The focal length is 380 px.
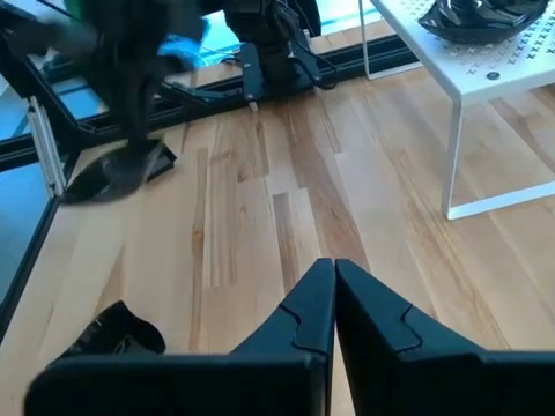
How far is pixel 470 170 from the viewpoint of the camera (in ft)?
1.37

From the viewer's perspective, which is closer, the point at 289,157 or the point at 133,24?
the point at 133,24

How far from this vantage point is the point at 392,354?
56 mm

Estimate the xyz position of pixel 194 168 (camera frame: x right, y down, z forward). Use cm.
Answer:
(-11.8, -5.7, 54.8)

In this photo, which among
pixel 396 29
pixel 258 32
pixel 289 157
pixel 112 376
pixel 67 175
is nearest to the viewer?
pixel 112 376

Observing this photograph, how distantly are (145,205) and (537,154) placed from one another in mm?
493

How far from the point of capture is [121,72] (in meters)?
0.33

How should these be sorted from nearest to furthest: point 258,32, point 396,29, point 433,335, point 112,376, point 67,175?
point 112,376, point 433,335, point 396,29, point 258,32, point 67,175

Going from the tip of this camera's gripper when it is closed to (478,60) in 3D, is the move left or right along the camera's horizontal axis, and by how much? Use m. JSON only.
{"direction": "right", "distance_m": 0.146}

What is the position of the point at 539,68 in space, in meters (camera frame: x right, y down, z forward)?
(0.198, -0.106, 0.269)

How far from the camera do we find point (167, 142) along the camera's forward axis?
61.0cm

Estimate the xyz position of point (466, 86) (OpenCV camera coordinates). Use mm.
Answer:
(144, -93, 275)

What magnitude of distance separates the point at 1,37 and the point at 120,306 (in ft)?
1.36

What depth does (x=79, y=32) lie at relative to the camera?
279 mm

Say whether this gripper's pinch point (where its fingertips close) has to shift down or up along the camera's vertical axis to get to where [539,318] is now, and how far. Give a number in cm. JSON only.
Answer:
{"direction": "down", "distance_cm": 7.4}

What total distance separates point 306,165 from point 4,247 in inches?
16.76

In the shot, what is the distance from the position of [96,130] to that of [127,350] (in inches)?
16.73

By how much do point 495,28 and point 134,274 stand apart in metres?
0.43

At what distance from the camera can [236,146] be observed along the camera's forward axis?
21.95 inches

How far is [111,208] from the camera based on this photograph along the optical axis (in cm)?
53.3

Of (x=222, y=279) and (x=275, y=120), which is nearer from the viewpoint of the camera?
(x=222, y=279)

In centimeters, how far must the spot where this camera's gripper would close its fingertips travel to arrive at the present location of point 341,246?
29.2

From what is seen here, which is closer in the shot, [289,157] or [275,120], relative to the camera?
[289,157]

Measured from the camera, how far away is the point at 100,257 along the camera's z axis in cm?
47.3

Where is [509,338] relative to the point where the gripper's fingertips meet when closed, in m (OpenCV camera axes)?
(0.172, 0.088, 0.184)

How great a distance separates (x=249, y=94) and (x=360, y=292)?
0.56 metres

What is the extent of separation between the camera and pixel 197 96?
61.2 cm
